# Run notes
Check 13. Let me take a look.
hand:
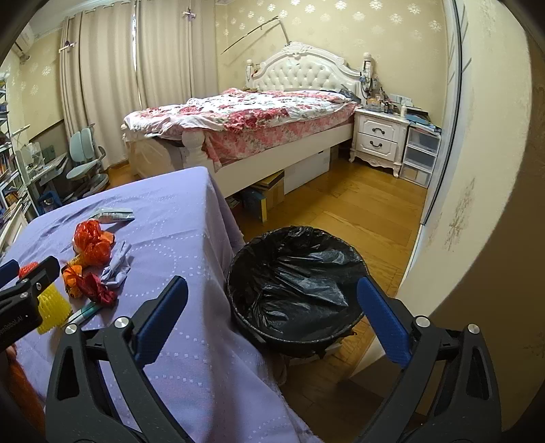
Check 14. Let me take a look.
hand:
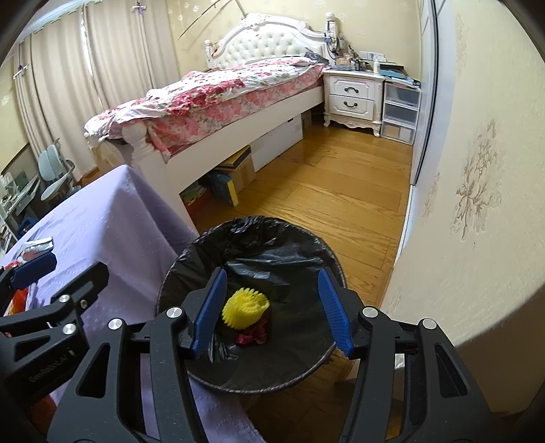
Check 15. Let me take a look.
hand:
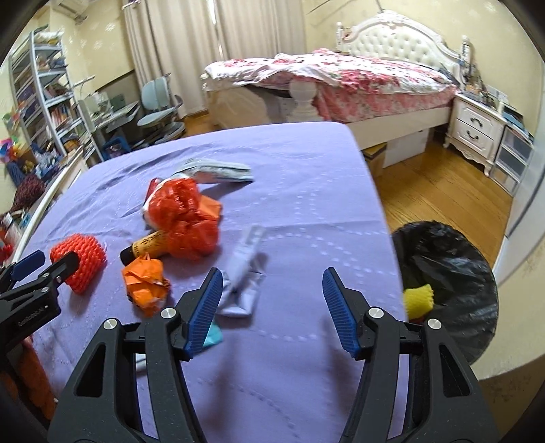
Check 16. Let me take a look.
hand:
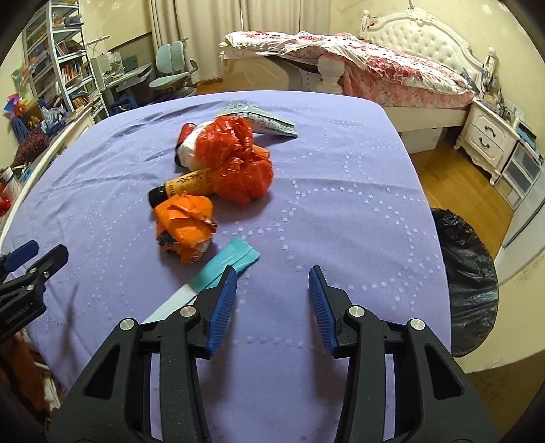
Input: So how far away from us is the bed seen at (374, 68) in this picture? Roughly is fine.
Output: 57 cm
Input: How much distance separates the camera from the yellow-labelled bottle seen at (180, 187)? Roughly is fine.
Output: 16 cm
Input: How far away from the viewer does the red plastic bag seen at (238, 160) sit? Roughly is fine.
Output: 15 cm
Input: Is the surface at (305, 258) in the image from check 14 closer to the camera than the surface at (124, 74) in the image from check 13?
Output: yep
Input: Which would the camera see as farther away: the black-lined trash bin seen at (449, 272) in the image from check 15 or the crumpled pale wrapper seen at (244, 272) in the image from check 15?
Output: the black-lined trash bin
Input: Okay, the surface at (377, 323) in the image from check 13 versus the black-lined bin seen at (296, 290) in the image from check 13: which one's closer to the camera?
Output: the surface at (377, 323) in the image from check 13
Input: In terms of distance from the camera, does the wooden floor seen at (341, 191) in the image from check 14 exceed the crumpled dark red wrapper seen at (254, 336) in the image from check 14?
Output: yep
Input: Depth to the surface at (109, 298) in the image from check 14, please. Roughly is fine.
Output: 16 cm
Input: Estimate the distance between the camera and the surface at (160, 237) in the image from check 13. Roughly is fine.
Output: 28 cm
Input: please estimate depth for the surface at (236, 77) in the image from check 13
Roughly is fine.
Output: 290 cm
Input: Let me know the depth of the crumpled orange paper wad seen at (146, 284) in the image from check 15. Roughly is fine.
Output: 13 cm
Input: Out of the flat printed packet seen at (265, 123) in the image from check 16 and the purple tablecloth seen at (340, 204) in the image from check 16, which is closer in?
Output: the purple tablecloth
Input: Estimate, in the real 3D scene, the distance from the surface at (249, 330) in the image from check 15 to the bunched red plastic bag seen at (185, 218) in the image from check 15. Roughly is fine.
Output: 10 cm
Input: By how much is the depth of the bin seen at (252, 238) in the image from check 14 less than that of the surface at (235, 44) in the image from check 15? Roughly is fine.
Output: 172 cm
